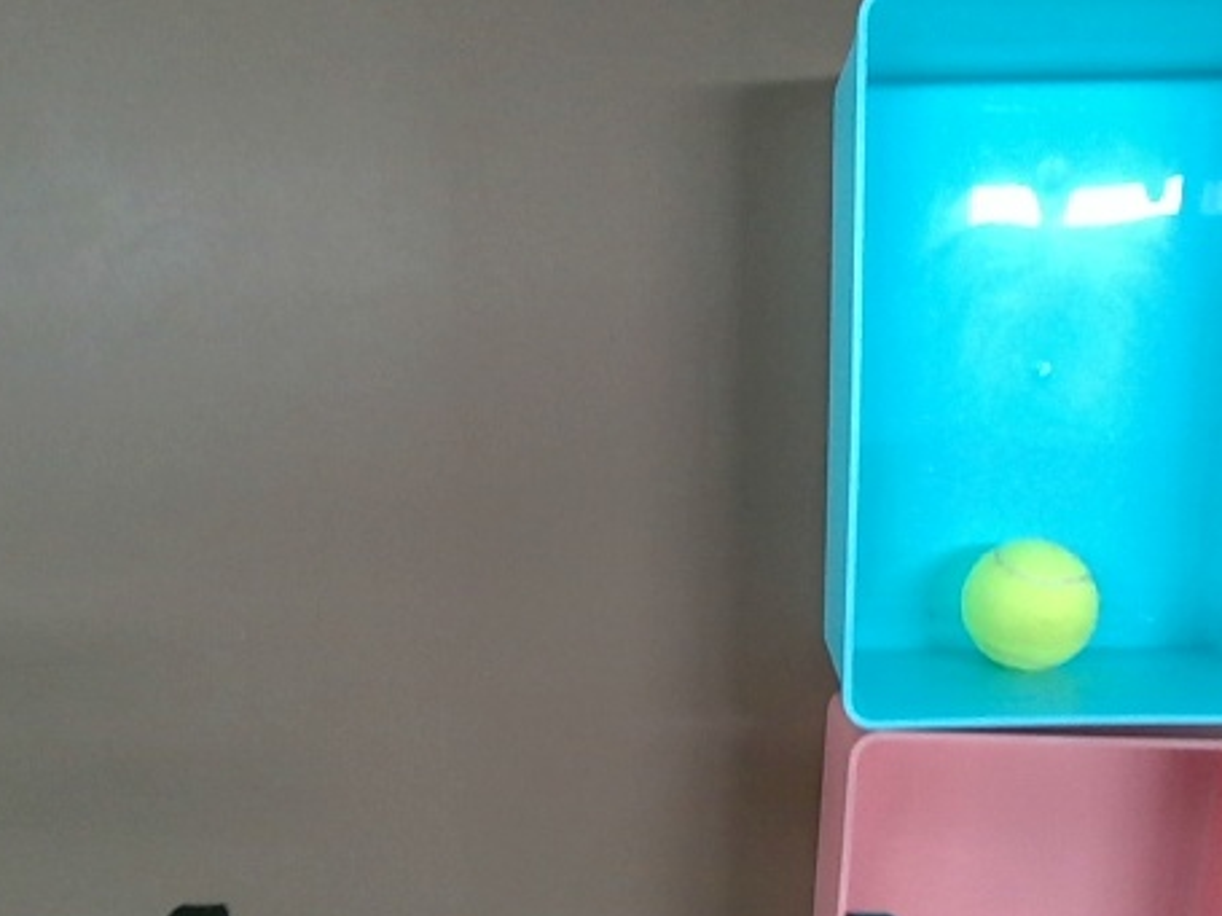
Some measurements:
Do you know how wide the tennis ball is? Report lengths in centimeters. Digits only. 6.4
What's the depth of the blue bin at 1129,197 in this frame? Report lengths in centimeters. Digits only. 53.3
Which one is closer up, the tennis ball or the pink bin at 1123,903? tennis ball
